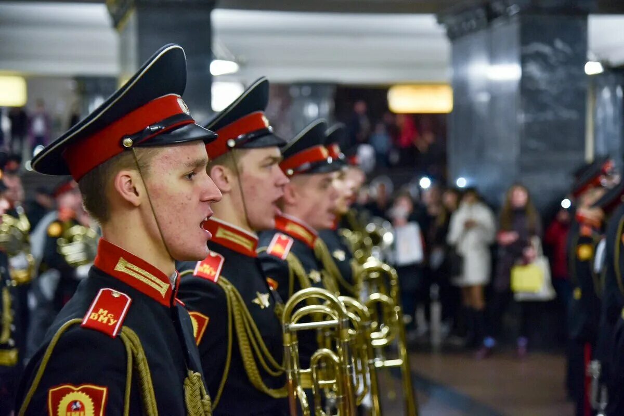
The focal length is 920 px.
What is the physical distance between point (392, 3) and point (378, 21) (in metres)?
2.46

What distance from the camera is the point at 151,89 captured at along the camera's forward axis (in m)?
2.18

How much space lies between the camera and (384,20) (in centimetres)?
1427

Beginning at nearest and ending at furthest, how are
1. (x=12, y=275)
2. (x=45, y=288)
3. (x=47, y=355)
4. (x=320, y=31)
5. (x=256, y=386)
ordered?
(x=47, y=355), (x=256, y=386), (x=12, y=275), (x=45, y=288), (x=320, y=31)

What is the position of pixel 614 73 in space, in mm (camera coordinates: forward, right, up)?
(16625, 5477, 2435)

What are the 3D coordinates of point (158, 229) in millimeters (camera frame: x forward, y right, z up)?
(2189, -365, -50)

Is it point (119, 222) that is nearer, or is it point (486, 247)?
point (119, 222)

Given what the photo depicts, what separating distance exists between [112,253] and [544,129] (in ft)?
29.7

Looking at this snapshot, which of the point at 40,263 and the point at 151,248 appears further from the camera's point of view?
the point at 40,263

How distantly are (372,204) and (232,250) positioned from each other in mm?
10953

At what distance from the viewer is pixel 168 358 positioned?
2.15m

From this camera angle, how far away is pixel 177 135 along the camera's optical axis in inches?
86.0

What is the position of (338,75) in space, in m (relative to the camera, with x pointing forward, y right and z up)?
(17.53, 0.51, 2.54)

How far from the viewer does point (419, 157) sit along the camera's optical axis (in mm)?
21516

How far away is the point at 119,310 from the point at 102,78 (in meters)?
15.7

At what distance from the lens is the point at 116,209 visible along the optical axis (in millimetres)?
2178

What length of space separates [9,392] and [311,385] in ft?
7.53

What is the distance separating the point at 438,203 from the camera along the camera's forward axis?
482 inches

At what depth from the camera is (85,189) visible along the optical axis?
2.20 m

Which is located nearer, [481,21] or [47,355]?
[47,355]

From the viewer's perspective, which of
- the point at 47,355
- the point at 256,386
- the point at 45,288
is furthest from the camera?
the point at 45,288

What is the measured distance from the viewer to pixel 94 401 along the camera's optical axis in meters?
1.91

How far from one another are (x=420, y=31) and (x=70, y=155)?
13.7 meters
